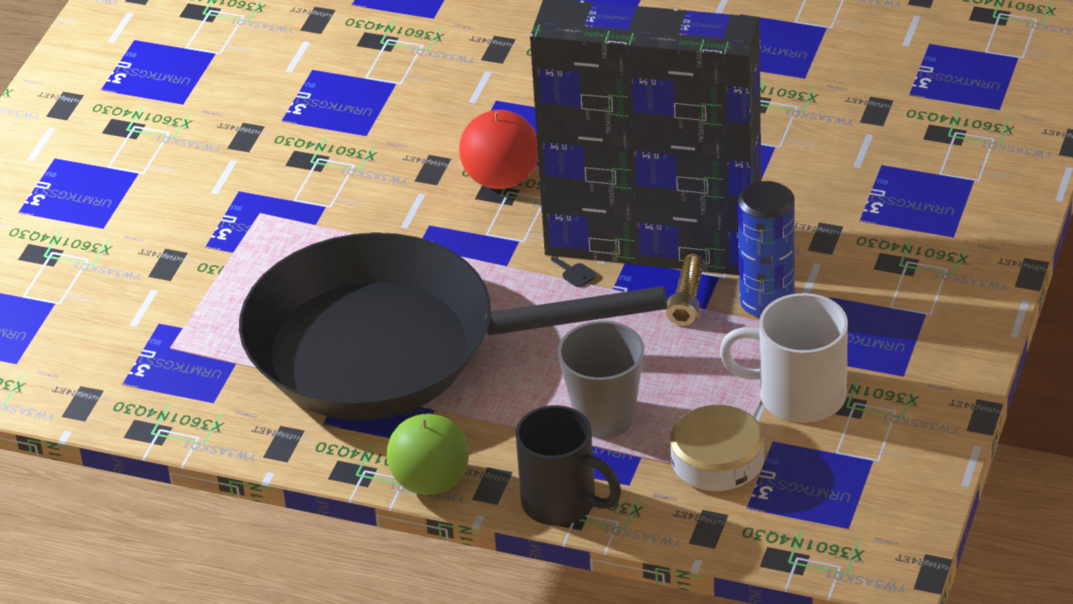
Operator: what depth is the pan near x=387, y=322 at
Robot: 320 cm
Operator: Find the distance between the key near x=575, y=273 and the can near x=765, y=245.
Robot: 22 cm
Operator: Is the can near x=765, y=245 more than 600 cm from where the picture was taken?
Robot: no
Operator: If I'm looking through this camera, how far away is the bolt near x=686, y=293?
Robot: 317 cm
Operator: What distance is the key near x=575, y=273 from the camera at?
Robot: 324 cm
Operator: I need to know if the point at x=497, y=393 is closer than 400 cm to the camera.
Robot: yes
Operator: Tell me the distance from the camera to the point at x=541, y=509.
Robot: 298 cm
